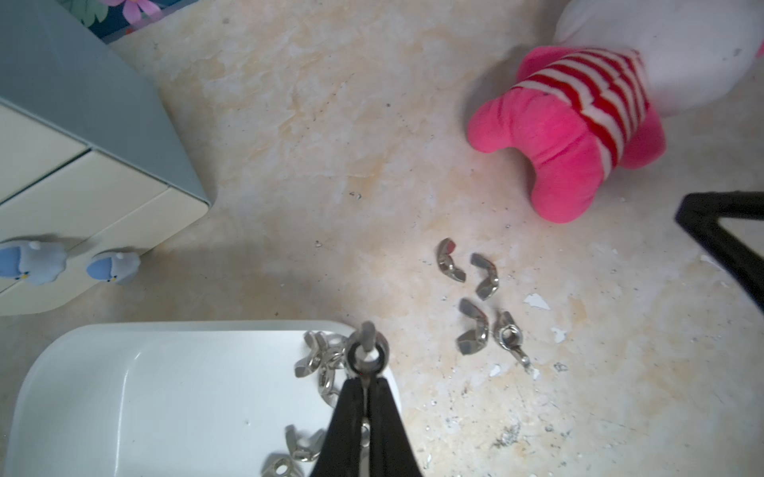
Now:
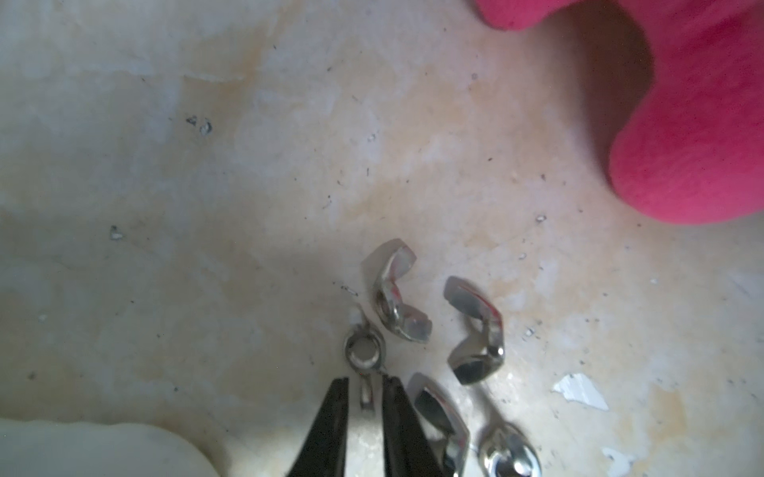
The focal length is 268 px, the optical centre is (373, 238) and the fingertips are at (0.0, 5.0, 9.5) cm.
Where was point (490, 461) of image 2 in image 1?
[499, 335]
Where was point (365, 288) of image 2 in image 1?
[434, 261]
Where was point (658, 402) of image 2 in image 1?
[572, 304]
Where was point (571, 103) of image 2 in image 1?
[514, 178]
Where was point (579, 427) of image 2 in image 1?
[538, 319]
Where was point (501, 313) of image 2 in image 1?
[496, 268]
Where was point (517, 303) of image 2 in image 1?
[503, 263]
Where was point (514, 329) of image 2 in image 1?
[503, 275]
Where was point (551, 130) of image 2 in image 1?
[507, 189]
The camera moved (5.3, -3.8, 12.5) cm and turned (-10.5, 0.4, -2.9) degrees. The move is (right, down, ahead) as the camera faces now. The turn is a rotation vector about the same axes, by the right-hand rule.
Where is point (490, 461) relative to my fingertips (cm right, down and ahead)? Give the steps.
Match in image 1: (499, 335)
Lens distortion: small
With the camera's turn undone = (499, 335) rotated by (10.5, -0.4, 2.9) degrees = (487, 288)
Parallax in y = 288 - 461 = -173 px
Pixels from centre = 288 - 238 = 50 px
Depth = (focal length * move down - pixels from centre * move ahead) / parallax = (268 * (-3.8) - 50 * 12.5) / (-173) = (-1018.4 - 625) / (-173) = -1643.4 / (-173) = 9.5 cm
Right of the camera ≈ 4.2 cm
Down from the camera ≈ 7.4 cm
From the fingertips = (right, down, depth) - fingertips = (4.2, 7.4, 9.5) - (0.0, 5.0, 9.5) = (4.2, 2.4, 0.0) cm
Would the fingertips close on that exact spot? no
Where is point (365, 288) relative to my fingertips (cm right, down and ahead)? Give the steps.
Match in image 1: (434, 261)
Lens distortion: small
With the camera's turn undone = (434, 261) rotated by (10.5, -0.4, 2.9) degrees = (432, 215)
Parallax in y = 215 - 288 = -73 px
Pixels from centre = 215 - 238 = -23 px
Depth = (focal length * move down - pixels from centre * move ahead) / parallax = (268 * (-3.8) - (-23) * 12.5) / (-73) = (-1018.4 - (-287.5)) / (-73) = -730.9 / (-73) = 10.0 cm
Right of the camera = (x - centre x) * depth / focal length = (365 - 373) * 10.0 / 268 = -0.3 cm
Down from the camera = (y - centre y) * depth / focal length = (288 - 238) * 10.0 / 268 = 1.9 cm
From the fingertips = (right, down, depth) - fingertips = (-0.3, 1.9, 10.0) - (0.0, 5.0, 9.5) = (-0.3, -3.1, 0.5) cm
Would the fingertips close on that exact spot? no
